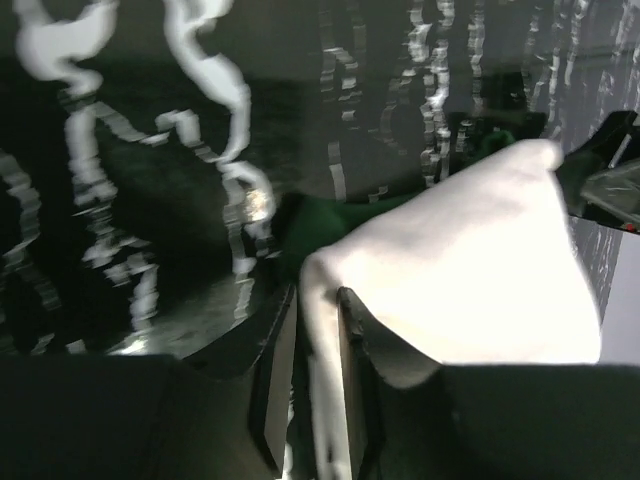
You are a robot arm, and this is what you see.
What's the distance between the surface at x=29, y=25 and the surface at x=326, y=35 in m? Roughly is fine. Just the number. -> 0.10
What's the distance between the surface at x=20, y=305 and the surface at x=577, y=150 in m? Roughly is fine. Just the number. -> 0.40
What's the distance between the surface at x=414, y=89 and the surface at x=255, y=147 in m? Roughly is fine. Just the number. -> 0.10
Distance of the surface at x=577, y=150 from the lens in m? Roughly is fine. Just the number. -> 0.34
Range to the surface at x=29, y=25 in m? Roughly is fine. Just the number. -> 0.10
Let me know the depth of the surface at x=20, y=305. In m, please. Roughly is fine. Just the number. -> 0.11
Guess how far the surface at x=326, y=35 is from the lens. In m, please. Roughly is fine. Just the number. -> 0.16
